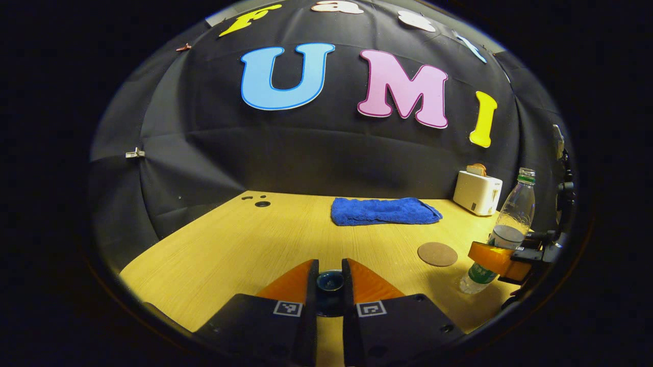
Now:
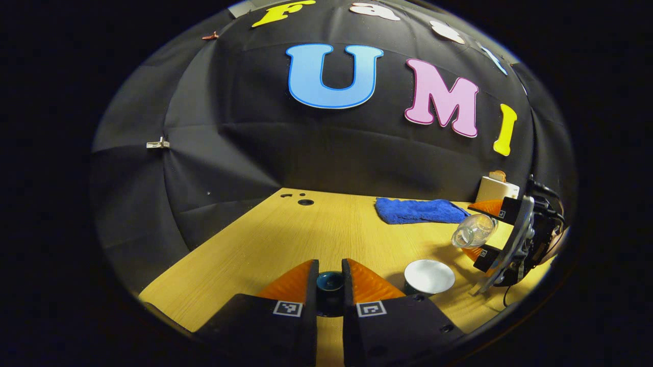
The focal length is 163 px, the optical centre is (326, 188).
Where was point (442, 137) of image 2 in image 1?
[404, 130]
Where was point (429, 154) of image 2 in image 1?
[391, 149]
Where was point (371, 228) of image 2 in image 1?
[316, 230]
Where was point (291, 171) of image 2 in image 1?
[252, 173]
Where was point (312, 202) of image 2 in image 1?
[269, 203]
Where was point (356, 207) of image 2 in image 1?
[311, 208]
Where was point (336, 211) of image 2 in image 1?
[288, 213]
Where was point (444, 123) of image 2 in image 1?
[405, 114]
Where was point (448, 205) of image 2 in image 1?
[416, 203]
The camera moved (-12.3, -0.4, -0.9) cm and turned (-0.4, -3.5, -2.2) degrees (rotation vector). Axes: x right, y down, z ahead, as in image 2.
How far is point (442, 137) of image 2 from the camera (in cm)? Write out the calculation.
Match in image 1: (404, 130)
Lens distortion: too large to triangulate
Depth ~ 46.7 cm
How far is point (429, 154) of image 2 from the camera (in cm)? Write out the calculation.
Match in image 1: (391, 149)
Lens distortion: too large to triangulate
Depth ~ 50.9 cm
